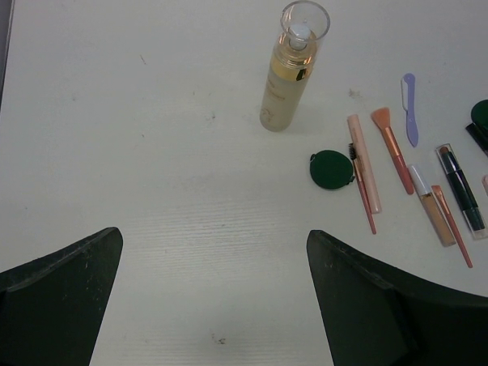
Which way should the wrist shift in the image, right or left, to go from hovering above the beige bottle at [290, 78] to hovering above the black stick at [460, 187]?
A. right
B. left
A

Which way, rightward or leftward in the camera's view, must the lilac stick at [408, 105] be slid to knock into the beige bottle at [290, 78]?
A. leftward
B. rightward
A

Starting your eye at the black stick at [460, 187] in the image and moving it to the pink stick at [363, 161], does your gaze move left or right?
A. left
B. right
A

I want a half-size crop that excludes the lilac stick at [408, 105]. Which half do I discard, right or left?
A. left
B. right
B

